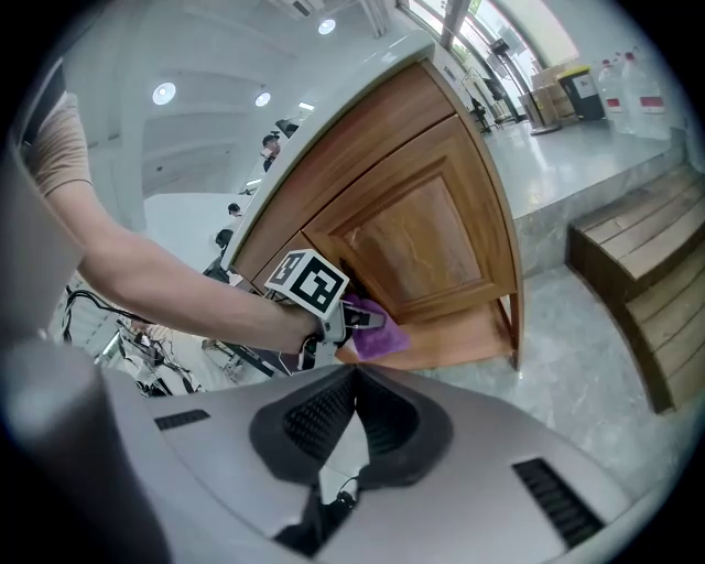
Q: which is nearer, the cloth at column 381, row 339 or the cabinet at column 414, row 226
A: the cabinet
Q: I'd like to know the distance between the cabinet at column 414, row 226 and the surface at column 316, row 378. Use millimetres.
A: roughly 220 millimetres
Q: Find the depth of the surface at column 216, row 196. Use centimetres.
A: roughly 319.3 centimetres
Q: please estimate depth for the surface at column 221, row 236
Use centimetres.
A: roughly 158.9 centimetres
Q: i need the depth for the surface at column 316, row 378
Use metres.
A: roughly 0.083 metres
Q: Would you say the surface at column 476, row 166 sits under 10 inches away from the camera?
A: yes
